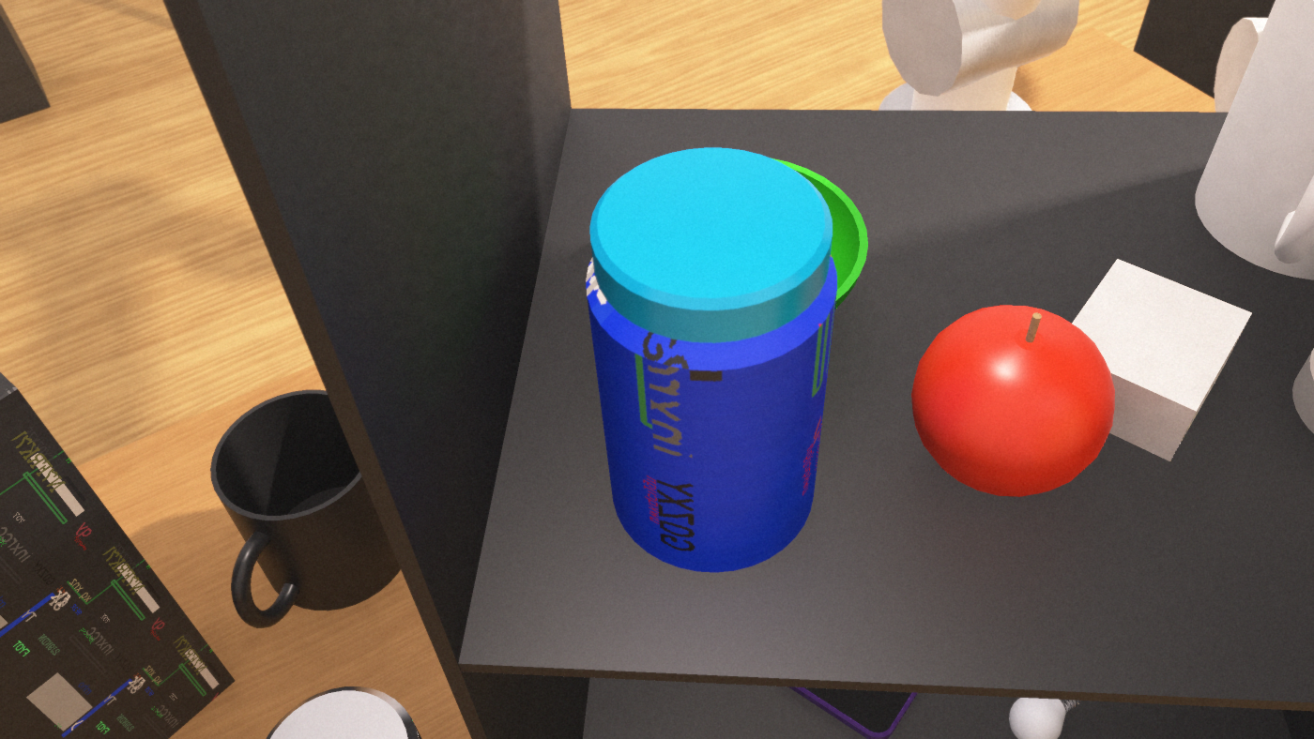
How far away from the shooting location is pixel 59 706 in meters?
0.53

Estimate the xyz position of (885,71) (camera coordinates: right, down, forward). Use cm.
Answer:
(44.1, -57.5, 210.7)

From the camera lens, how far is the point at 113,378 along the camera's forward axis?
1.66m

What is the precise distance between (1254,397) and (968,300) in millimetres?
102

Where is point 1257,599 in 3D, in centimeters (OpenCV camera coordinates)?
(17.9, 6.9, 32.5)

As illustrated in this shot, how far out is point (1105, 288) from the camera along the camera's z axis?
1.234ft

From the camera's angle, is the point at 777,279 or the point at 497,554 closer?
the point at 777,279

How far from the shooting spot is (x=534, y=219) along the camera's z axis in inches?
16.62

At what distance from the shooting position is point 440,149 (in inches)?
11.44

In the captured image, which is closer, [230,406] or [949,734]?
[949,734]

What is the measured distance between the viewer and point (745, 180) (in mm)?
277

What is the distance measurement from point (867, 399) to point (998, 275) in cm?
8.3

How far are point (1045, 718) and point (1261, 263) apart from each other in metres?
0.27

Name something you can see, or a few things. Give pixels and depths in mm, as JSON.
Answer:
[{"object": "block", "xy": [1158, 352], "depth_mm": 356}, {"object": "bulb", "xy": [1039, 717], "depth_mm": 563}]

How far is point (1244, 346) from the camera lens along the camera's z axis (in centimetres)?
39.1

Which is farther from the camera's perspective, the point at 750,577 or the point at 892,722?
the point at 892,722

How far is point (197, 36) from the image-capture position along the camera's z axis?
16.6cm

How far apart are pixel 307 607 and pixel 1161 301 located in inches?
19.86
